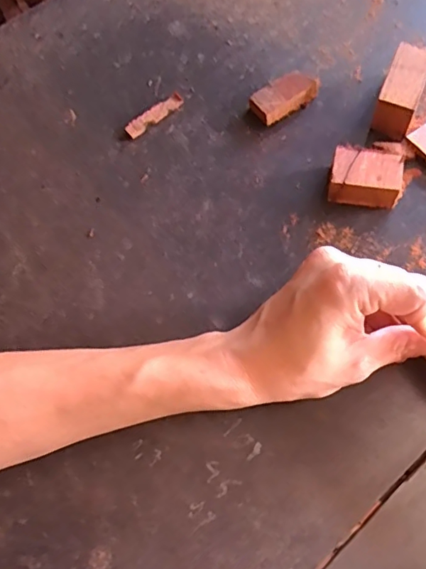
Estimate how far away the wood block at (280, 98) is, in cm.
39.4
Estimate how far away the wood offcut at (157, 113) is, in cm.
39.4
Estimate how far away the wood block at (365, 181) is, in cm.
36.9
